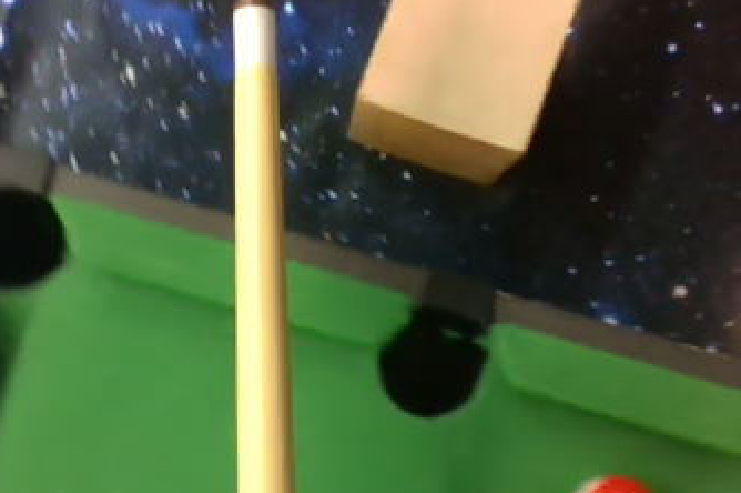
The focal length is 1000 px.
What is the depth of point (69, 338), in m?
0.33
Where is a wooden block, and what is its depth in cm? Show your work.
Position in the image: (467, 54)
Opposite edges: (380, 32), (547, 92)
Apparent size = sqrt((547 - 380)**2 + (92 - 32)**2) = 177 px
Physical size ~ 5.7 cm
Depth = focal length * physical size / apparent size = 1000 * 5.7 / 177 = 32.2 cm
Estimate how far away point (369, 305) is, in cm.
30.8
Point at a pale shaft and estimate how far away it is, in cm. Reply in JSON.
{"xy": [260, 274], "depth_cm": 18.6}
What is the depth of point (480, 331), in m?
0.31
